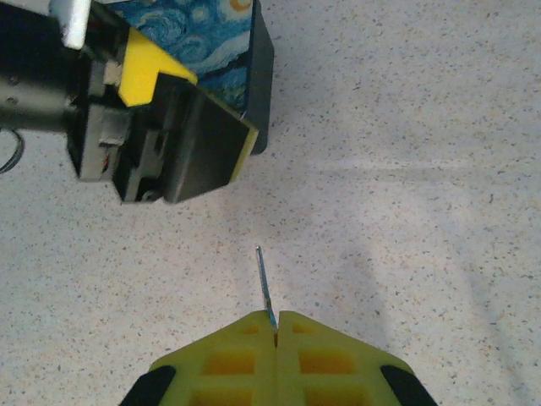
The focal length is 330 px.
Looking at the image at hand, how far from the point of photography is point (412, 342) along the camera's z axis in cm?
26.5

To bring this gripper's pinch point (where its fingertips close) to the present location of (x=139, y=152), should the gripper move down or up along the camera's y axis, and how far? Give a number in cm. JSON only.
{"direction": "up", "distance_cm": 6.0}

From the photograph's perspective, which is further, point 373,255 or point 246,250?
point 246,250

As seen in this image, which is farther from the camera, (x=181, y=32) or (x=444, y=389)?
(x=181, y=32)

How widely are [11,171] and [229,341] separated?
0.453 meters

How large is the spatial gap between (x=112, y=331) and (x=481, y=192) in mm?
365

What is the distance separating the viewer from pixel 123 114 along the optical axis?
6.06 inches

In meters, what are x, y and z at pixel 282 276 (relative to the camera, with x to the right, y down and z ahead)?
(0.010, 0.063, 0.299)

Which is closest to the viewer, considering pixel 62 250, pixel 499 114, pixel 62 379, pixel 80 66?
pixel 80 66

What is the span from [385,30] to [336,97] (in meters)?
0.082

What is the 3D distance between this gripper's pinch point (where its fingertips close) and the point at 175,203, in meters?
0.100

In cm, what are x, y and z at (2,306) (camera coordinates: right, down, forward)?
(-30.1, 11.2, 36.5)

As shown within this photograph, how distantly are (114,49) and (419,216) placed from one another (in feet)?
0.830

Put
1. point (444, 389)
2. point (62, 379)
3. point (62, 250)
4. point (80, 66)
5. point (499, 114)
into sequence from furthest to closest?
1. point (62, 250)
2. point (62, 379)
3. point (499, 114)
4. point (444, 389)
5. point (80, 66)

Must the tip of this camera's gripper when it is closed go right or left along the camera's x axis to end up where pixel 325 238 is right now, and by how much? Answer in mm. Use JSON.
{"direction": "right", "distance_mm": 47}

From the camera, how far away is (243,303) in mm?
303

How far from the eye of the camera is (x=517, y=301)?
25.3 centimetres

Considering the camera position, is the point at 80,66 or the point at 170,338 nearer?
the point at 80,66

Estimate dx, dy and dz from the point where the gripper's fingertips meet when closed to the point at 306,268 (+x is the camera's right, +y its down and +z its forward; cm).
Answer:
(2.9, 2.1, 20.2)

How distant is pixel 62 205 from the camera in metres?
0.371

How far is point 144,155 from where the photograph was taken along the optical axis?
15.4 centimetres

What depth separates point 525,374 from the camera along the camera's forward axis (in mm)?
244

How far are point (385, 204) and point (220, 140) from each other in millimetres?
179

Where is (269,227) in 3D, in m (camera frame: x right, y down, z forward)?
(-0.002, 0.020, 0.310)

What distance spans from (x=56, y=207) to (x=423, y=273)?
0.387 meters

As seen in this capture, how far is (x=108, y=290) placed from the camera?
33.8 centimetres

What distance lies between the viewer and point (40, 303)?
1.163 ft
